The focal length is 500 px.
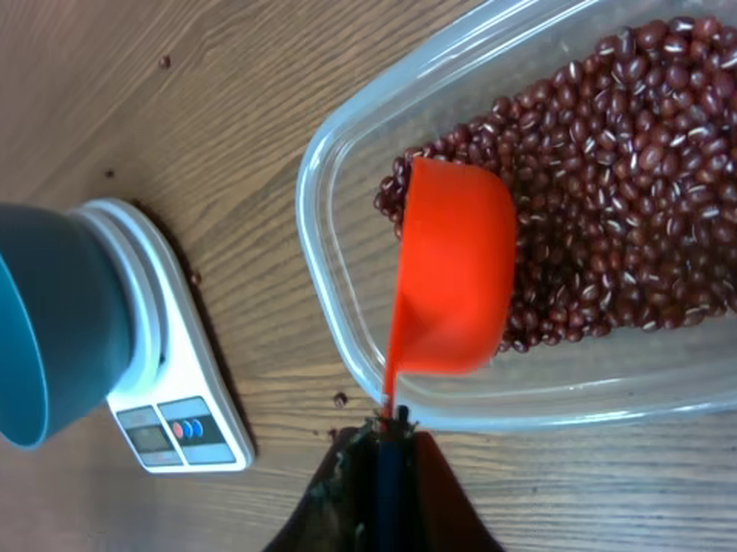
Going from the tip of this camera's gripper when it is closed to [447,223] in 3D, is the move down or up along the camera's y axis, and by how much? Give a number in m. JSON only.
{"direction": "up", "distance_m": 0.047}

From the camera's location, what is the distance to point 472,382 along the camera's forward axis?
243mm

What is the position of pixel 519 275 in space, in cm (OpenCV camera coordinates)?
(5.7, 0.0, 18.5)

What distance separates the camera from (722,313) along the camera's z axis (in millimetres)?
141

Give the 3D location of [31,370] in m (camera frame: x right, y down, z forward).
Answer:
(-0.262, 0.074, 0.403)

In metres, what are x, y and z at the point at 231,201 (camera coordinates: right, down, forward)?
(-0.086, -0.047, 0.319)

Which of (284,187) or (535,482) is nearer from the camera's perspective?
(535,482)

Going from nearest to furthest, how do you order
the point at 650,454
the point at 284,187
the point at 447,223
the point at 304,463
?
the point at 447,223 → the point at 650,454 → the point at 284,187 → the point at 304,463

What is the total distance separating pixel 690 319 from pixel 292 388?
239 mm

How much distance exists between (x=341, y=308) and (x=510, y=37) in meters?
0.10

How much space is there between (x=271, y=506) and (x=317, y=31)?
0.32 meters

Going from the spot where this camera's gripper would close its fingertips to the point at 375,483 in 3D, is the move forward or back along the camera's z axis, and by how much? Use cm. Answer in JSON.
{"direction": "back", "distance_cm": 2.0}

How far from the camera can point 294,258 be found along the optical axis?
0.30 metres

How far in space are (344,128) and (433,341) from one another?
0.271 feet

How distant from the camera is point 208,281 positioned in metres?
0.35

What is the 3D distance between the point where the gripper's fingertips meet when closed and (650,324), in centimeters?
10.7

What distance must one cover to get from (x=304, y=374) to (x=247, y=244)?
0.09m

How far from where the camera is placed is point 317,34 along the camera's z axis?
251mm

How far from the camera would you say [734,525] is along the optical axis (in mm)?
185

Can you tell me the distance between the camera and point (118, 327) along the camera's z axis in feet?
1.08

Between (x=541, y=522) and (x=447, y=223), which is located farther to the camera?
(x=541, y=522)

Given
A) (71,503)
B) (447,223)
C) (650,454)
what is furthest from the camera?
(71,503)

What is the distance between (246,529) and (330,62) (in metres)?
0.35

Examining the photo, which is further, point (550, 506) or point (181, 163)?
point (181, 163)

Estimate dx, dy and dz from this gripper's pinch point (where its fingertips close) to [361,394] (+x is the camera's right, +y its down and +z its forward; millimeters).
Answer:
(-9, 35, 195)

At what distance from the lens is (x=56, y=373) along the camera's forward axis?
0.958 feet

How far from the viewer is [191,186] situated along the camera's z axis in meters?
0.34
